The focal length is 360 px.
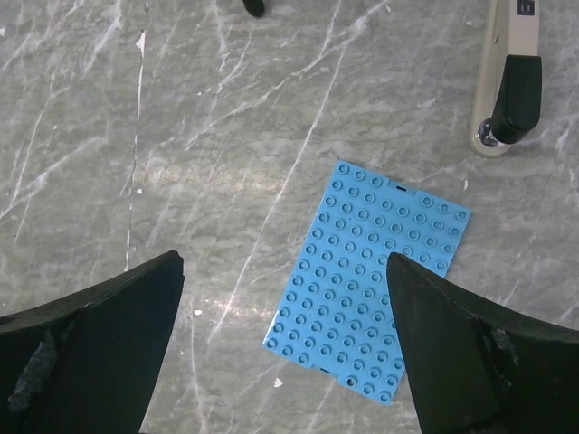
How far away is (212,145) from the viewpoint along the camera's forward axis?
36.8 centimetres

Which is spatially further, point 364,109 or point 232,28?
point 232,28

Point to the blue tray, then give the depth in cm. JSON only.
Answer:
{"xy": [366, 298], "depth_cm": 32.0}

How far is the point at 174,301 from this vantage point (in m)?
0.14

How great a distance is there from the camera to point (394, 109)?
34.1cm

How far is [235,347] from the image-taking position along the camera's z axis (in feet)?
1.18

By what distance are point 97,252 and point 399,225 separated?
1.040 ft

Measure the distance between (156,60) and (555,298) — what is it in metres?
0.46

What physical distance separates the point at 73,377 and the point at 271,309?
284 millimetres

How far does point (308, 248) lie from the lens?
13.06 inches

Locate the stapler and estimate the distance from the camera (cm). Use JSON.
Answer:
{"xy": [507, 81], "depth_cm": 27.5}

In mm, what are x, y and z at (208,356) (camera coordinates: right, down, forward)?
(-90, 145, 363)

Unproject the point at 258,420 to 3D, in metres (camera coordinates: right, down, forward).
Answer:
(-0.038, 0.206, 0.353)

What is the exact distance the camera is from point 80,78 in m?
0.39

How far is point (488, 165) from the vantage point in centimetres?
32.8

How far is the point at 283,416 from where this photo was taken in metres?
0.35

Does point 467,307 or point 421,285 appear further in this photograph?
point 421,285

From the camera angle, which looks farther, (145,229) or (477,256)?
(145,229)

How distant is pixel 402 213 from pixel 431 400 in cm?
23.4
